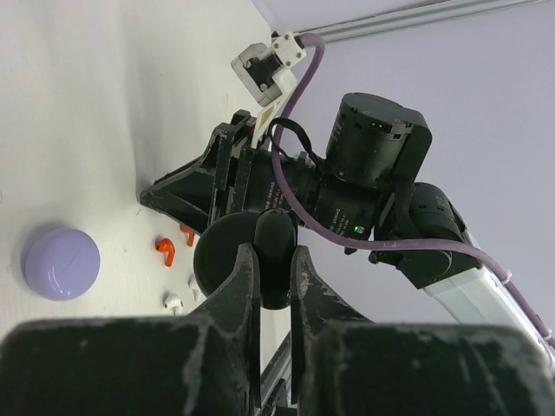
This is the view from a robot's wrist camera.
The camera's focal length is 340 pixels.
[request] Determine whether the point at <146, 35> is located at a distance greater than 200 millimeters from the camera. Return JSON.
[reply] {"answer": true}
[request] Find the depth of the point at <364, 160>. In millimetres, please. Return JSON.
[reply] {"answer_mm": 246}
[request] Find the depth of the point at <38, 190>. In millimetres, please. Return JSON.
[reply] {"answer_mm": 225}
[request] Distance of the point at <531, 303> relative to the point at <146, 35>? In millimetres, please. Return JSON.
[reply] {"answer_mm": 861}
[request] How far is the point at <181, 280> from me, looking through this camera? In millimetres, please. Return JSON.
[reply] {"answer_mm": 379}
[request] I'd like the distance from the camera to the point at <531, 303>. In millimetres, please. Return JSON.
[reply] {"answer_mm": 719}
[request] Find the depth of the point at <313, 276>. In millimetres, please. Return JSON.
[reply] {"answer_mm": 103}
